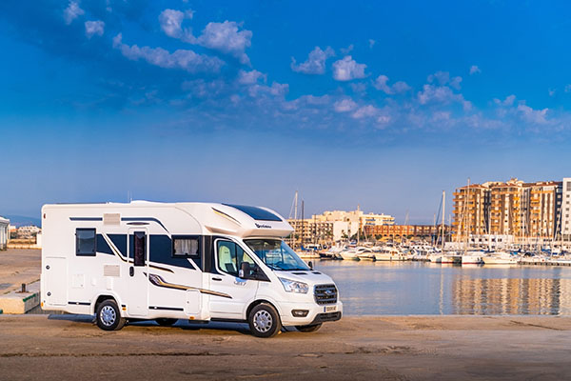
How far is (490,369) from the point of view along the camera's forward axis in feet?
35.3

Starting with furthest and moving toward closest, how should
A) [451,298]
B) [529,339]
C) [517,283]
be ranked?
1. [517,283]
2. [451,298]
3. [529,339]

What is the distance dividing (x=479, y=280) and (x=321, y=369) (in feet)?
234

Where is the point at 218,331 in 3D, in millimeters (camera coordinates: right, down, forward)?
(-1454, 3062, 15117)

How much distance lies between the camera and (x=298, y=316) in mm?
13742

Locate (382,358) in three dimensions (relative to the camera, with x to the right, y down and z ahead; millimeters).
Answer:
(1607, 2795, 11609)

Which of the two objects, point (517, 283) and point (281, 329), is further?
point (517, 283)

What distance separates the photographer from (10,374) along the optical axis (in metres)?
9.88

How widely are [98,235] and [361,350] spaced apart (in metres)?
6.32

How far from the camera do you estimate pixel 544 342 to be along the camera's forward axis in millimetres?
13852

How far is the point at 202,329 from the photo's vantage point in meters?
15.6

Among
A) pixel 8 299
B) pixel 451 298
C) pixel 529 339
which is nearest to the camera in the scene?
pixel 529 339

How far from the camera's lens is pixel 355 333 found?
1499 centimetres

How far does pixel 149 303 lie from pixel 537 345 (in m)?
7.82

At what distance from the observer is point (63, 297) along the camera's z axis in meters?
15.3

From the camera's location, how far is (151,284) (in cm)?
1468

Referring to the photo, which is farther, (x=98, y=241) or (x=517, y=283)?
(x=517, y=283)

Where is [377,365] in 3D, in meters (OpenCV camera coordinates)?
(1.44, 2.75, 10.97)

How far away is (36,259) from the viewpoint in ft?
194

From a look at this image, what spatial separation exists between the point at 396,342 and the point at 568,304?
40654 mm

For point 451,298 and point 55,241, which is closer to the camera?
point 55,241

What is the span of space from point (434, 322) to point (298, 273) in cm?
502

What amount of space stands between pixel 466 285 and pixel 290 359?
60.5m
